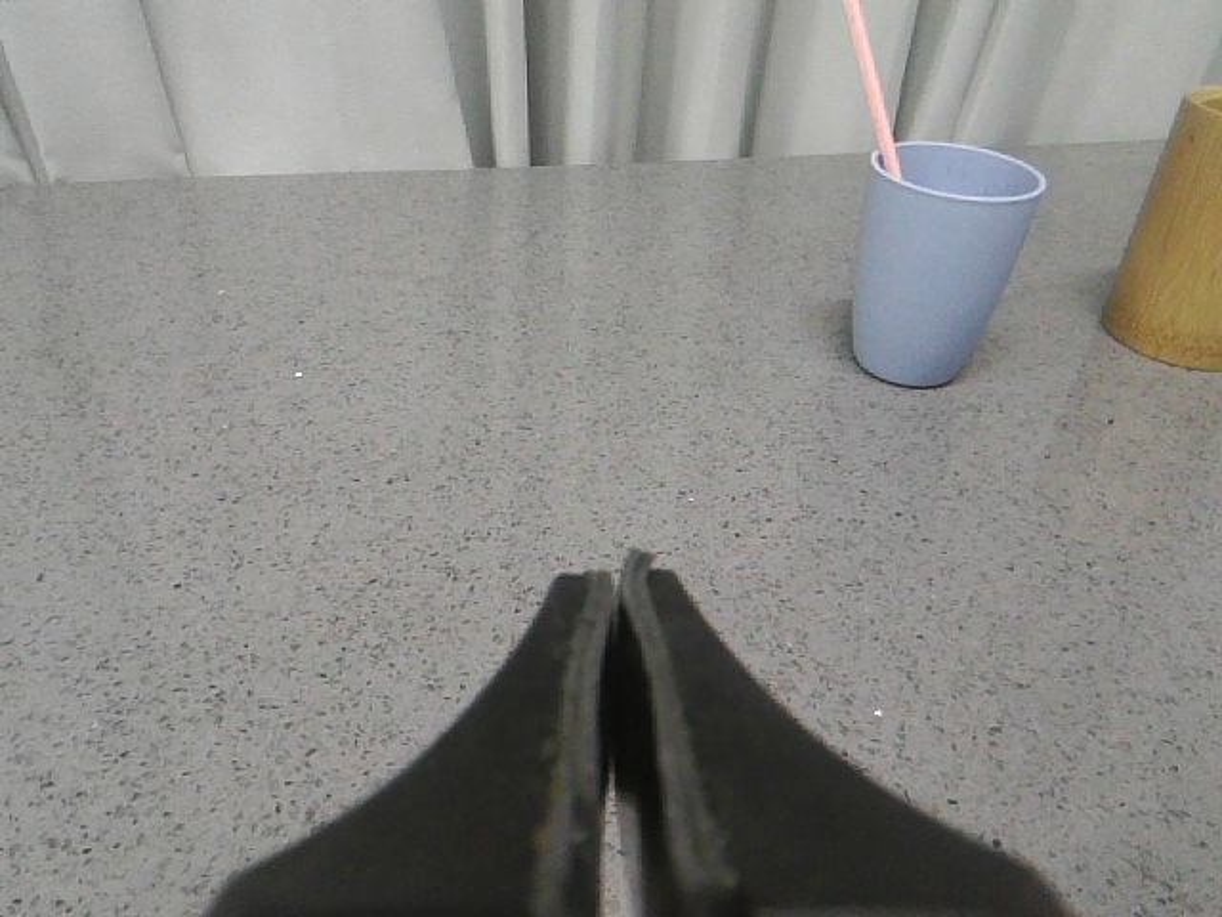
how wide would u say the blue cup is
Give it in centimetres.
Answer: 6.8 cm
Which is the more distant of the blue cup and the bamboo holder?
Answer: The bamboo holder
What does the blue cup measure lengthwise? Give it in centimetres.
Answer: 11.9 cm
